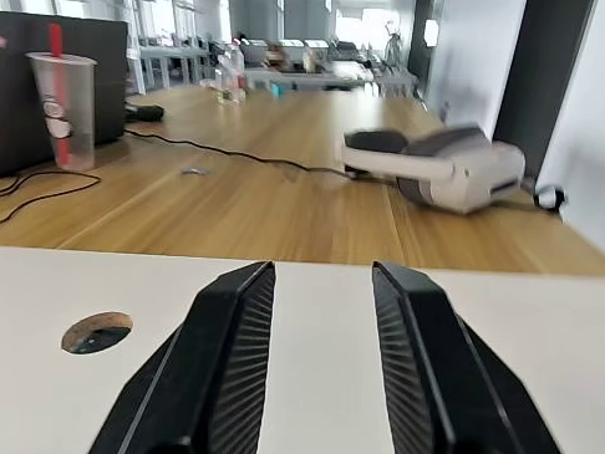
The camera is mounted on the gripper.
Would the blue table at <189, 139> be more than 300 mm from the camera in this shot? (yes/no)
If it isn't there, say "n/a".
n/a

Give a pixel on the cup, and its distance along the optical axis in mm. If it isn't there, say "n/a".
<64, 110>, 632 mm

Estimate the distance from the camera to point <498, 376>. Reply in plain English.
The distance between the camera and point <498, 376> comes out to 58 mm.

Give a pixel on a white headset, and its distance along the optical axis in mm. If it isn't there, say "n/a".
<437, 168>, 541 mm

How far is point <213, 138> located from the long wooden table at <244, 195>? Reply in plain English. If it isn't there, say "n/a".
The vector from point <213, 138> to the long wooden table at <244, 195> has a length of 401 mm.

